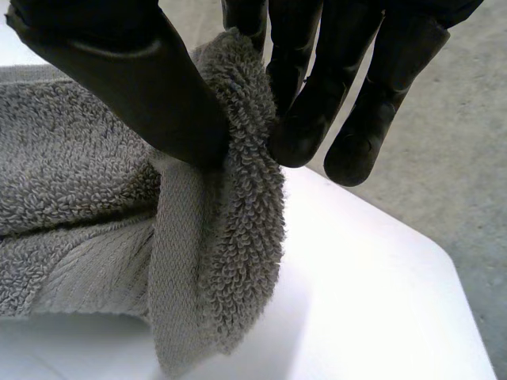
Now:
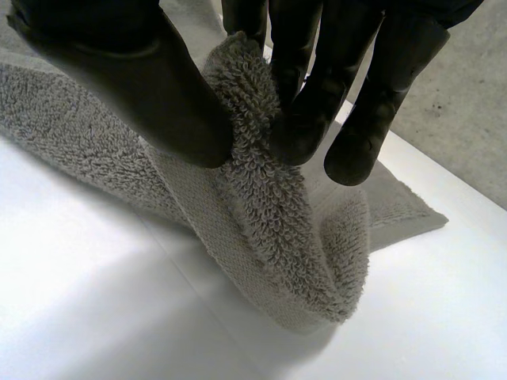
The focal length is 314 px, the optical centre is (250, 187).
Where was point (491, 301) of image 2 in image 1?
[298, 258]
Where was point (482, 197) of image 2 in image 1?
[313, 174]
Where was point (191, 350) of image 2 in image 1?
out of view
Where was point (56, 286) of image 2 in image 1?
out of view
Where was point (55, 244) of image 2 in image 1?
out of view
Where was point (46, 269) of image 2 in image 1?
out of view
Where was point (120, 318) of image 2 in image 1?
out of view
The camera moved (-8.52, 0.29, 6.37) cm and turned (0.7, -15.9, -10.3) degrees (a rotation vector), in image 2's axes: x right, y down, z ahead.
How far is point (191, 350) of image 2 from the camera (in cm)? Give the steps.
Match in image 1: out of view, so can't triangulate
Depth by eye ≈ 14.8 cm
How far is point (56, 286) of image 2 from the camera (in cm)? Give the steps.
Match in image 1: out of view, so can't triangulate
Depth by eye ≈ 14.8 cm
